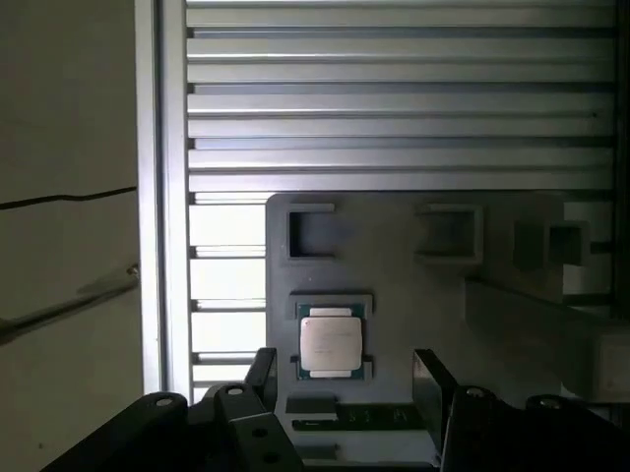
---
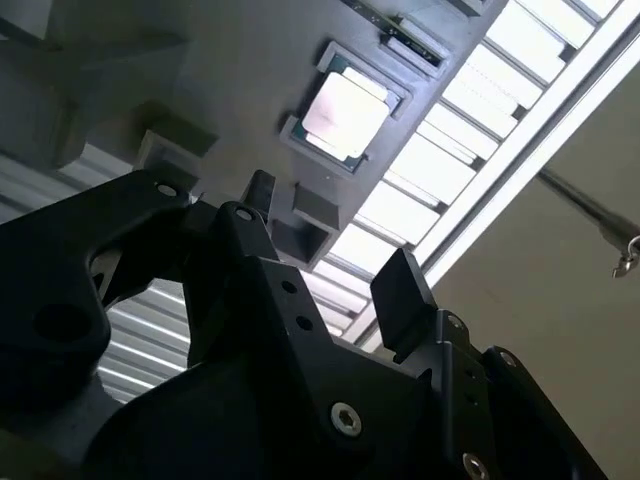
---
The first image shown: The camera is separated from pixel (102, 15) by 1091 mm.
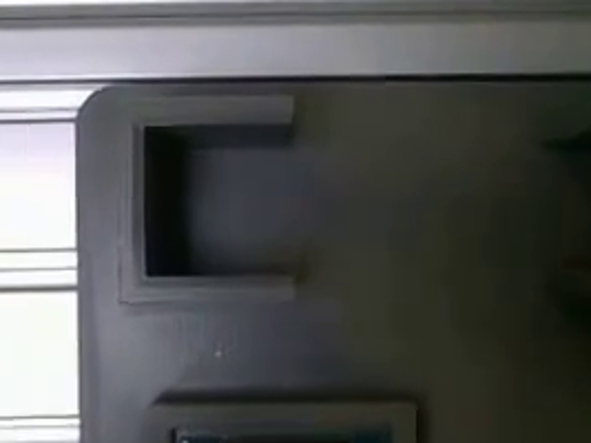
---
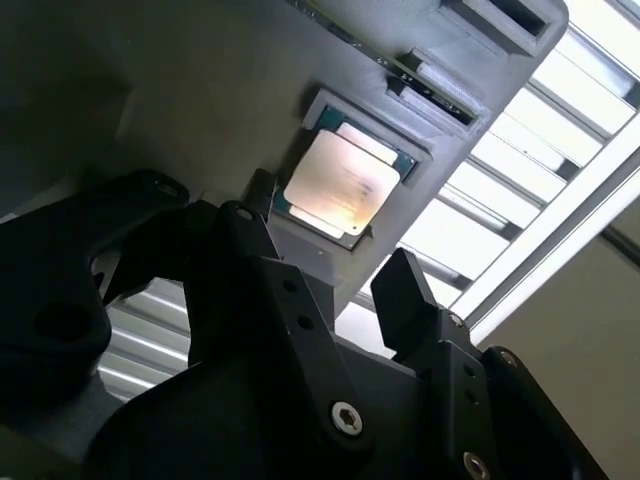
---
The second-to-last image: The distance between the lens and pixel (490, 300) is 203 mm.
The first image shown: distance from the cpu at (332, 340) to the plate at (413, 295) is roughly 68 mm
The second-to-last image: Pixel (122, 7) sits 206 mm from the camera.
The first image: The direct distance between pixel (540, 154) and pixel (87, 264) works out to 1181 mm.
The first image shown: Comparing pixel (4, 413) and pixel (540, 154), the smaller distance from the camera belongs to pixel (540, 154).
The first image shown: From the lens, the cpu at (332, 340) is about 267 mm away.
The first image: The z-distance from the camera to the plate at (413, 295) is 282 mm.
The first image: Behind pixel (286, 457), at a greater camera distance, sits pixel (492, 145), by 204 mm.
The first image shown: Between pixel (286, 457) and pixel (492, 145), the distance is 271 mm.
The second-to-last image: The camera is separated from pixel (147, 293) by 161 mm.
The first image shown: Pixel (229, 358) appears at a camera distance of 289 mm.
